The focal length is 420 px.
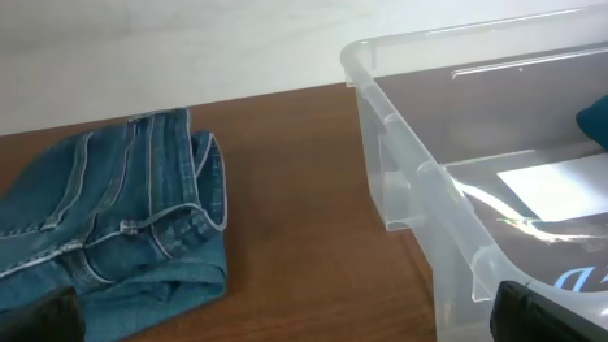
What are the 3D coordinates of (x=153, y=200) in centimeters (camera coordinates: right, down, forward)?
(-11.5, 2.3, 32.1)

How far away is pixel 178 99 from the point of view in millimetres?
613

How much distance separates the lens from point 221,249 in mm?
314

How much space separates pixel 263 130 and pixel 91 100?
0.272 meters

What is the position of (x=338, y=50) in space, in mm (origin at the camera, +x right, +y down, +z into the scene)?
(49, -174, 602)

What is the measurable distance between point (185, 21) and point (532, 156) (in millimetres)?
447

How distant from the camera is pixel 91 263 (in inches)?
11.03

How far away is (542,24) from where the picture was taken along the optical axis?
1.167 feet

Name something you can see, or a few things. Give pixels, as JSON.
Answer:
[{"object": "container", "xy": [395, 129]}]

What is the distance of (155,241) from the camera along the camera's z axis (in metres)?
0.292

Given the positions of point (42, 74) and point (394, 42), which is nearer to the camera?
point (394, 42)

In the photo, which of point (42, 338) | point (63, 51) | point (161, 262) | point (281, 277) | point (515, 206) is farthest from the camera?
point (63, 51)

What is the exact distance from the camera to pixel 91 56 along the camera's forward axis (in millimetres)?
565

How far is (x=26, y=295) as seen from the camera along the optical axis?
27.6 centimetres

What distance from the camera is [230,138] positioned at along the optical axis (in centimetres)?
52.1

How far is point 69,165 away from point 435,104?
344 millimetres

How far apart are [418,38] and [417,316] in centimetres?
21.9
